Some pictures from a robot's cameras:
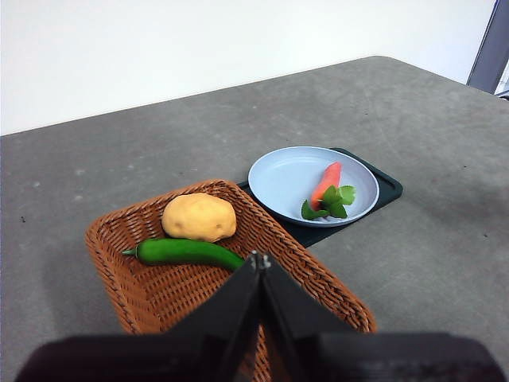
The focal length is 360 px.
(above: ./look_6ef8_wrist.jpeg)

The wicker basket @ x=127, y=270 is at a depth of 42 cm.
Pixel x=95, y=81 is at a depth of 73 cm.
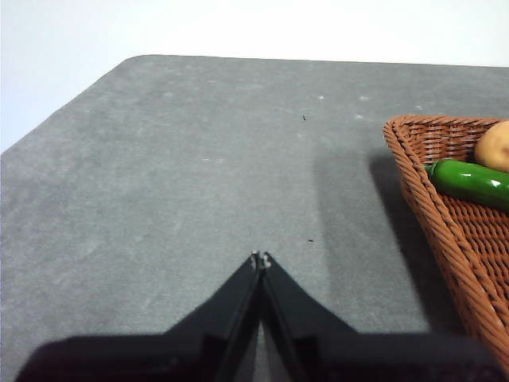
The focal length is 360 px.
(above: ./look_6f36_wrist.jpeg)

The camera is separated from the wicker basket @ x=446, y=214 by 23 cm.
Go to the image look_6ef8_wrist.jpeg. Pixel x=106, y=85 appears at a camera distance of 75 cm.
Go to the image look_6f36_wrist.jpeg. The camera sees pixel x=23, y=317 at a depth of 24 cm.
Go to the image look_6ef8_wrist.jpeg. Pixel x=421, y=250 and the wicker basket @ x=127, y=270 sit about 38 cm from each other.
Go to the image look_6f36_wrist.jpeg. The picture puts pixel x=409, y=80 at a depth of 64 cm.
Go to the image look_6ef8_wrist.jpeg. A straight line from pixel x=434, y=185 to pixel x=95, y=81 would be 67 cm long.
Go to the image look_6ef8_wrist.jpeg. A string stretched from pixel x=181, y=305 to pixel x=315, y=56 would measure 82 cm.
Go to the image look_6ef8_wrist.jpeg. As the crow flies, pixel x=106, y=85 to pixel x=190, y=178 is 32 cm.
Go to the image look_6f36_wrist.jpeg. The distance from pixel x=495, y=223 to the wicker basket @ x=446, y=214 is 11 cm.
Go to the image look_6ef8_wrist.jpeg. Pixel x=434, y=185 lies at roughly 61 cm from the camera.
